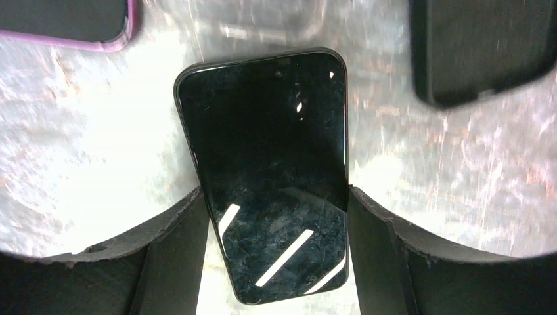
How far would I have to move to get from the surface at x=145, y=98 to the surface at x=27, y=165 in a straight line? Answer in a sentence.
The surface at x=145, y=98 and the surface at x=27, y=165 sit about 6.4 centimetres from each other.

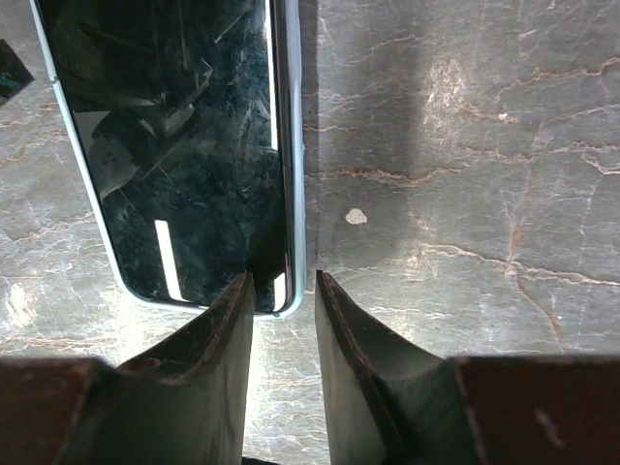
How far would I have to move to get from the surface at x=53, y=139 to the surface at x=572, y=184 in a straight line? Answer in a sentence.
The surface at x=53, y=139 and the surface at x=572, y=184 sit about 17.8 centimetres from each other.

